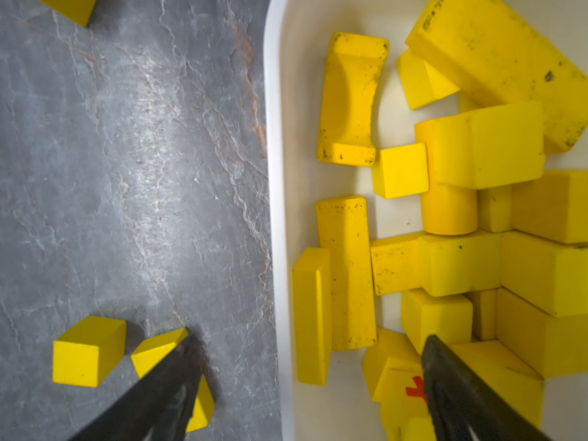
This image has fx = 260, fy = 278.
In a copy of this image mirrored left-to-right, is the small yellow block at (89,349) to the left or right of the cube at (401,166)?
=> Right.
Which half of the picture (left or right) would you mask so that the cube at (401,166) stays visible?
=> Left.
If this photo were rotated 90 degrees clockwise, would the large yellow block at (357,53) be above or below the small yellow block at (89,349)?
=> Below.
